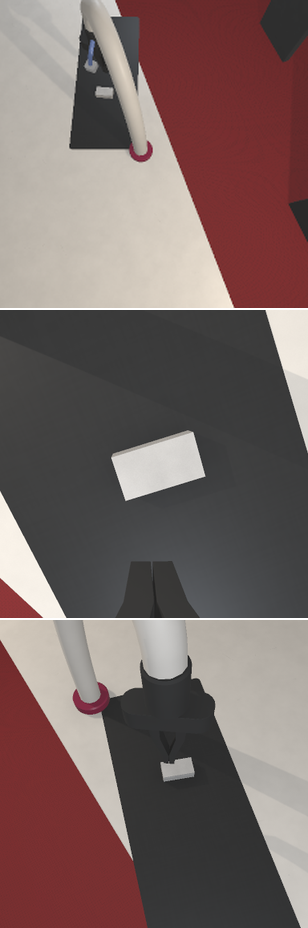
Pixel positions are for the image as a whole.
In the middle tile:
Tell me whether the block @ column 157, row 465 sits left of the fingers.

No.

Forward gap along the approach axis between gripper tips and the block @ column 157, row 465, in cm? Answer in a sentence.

The axial distance from the jaws to the block @ column 157, row 465 is 10.0cm.

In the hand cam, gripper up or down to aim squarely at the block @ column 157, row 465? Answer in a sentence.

In the wrist camera image, pointing straight at the block @ column 157, row 465 requires the gripper to move up.

